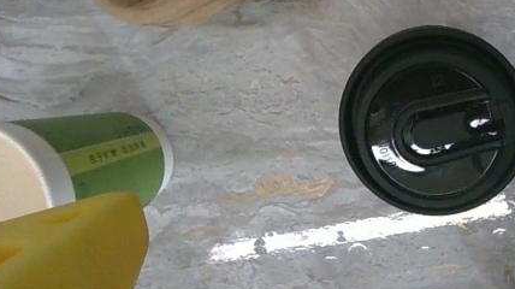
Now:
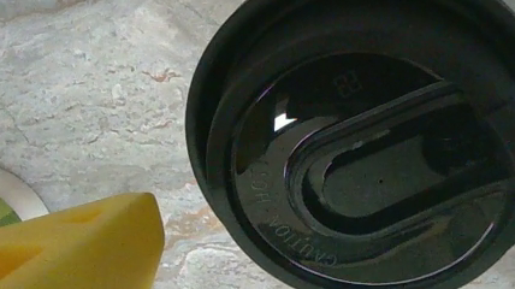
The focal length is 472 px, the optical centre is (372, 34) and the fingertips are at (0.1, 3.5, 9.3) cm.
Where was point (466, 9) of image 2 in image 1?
[495, 62]
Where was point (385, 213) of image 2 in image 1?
[438, 149]
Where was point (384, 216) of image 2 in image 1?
[438, 150]
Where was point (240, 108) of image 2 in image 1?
[384, 81]
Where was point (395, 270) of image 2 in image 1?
[436, 184]
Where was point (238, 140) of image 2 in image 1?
[378, 97]
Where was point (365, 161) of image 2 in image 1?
[435, 118]
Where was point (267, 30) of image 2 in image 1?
[403, 51]
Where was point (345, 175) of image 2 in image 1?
[424, 123]
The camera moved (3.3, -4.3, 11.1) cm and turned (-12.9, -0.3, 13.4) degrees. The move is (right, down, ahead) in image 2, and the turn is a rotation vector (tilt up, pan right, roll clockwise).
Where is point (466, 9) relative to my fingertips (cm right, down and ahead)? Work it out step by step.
In image 1: (495, 62)
Lens distortion: small
Without the rotation = (495, 62) rotated by (12.9, 0.3, -13.4) degrees = (491, -75)
Disparity in y = -75 − 9 = -84 px
Pixels from centre = -75 − 34 = -109 px
Depth = (focal length × move down − pixels from centre × move ahead) / disparity = (472 × (-4.3) − (-109) × 11.1) / (-84) = (-2029.6 − (-1209.9)) / (-84) = -819.7 / (-84) = 9.8 cm
Right of the camera = (x − centre x) × depth / focal length = (466 − 372) × 9.8 / 472 = 2.0 cm
Down from the camera = (y − centre y) × depth / focal length = (9 − 34) × 9.8 / 472 = -0.5 cm
From the fingertips = (right, down, depth) − fingertips = (2.0, -0.5, 9.8) − (0.1, 3.5, 9.3) = (1.9, -4.0, 0.5) cm
Between the fingers? no
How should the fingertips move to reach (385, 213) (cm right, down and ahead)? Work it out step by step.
In image 1: (438, 149)
Lens distortion: small
Without the rotation = (438, 149) rotated by (12.9, 0.3, -13.4) degrees = (451, 23)
Disparity in y = 23 − 213 = -190 px
Pixels from centre = 23 − 34 = -11 px
Depth = (focal length × move down − pixels from centre × move ahead) / disparity = (472 × (-4.3) − (-11) × 11.1) / (-190) = (-2029.6 − (-122.1)) / (-190) = -1907.5 / (-190) = 10.0 cm
Right of the camera = (x − centre x) × depth / focal length = (385 − 372) × 10.0 / 472 = 0.3 cm
Down from the camera = (y − centre y) × depth / focal length = (213 − 34) × 10.0 / 472 = 3.8 cm
From the fingertips = (right, down, depth) − fingertips = (0.3, 3.8, 10.0) − (0.1, 3.5, 9.3) = (0.2, 0.3, 0.7) cm
Between the fingers? maybe
